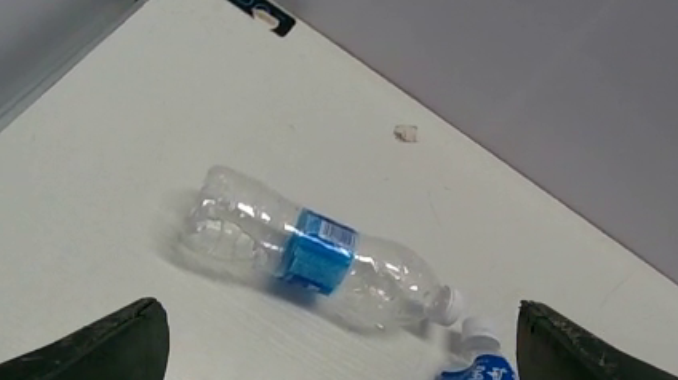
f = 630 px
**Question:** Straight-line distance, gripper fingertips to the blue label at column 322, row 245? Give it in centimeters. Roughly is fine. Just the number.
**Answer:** 31

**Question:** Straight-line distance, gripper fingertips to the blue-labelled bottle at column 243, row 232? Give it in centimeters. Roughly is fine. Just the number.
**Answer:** 33

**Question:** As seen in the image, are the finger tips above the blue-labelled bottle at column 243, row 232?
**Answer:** no

